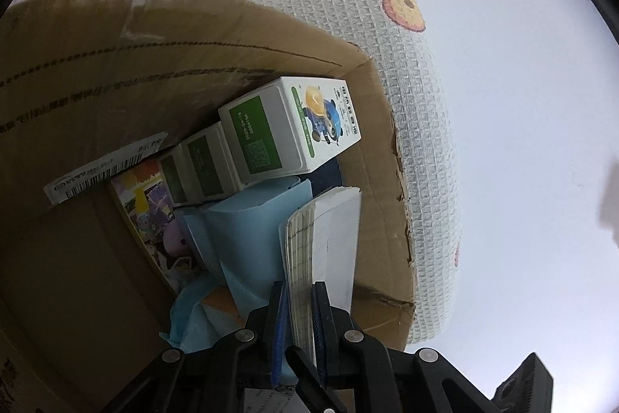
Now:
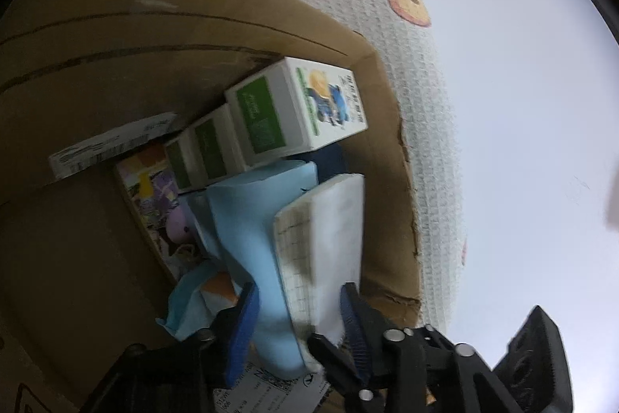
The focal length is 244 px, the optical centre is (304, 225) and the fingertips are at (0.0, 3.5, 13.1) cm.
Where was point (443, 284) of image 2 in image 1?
[436, 286]
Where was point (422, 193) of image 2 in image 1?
[415, 200]
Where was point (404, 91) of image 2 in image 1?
[398, 99]
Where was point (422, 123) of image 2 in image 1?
[416, 131]
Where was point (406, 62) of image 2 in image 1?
[400, 69]
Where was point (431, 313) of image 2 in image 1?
[425, 313]
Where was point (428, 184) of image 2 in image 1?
[422, 191]
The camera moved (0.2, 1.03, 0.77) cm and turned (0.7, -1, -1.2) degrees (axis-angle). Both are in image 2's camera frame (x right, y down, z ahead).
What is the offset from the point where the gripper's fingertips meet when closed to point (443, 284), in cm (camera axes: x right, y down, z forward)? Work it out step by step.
In image 1: (436, 286)
Lens distortion: too large to triangulate
Depth: about 24.6 cm
Right of the camera: about 16.2 cm
Down from the camera: about 6.8 cm
From the fingertips = (right, down, depth) - fingertips = (16.2, 6.8, 24.6) - (0.0, 3.5, 13.1) = (16.2, 3.3, 11.5) cm
Between the fingers? no
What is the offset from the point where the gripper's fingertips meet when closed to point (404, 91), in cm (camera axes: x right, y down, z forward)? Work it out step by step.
In image 1: (398, 99)
Lens distortion: too large to triangulate
Depth: about 17.7 cm
Right of the camera: about 8.8 cm
Down from the camera: about -11.8 cm
From the fingertips = (right, down, depth) - fingertips = (8.8, -11.8, 17.7) - (0.0, 3.5, 13.1) = (8.8, -15.3, 4.6) cm
Between the fingers? no
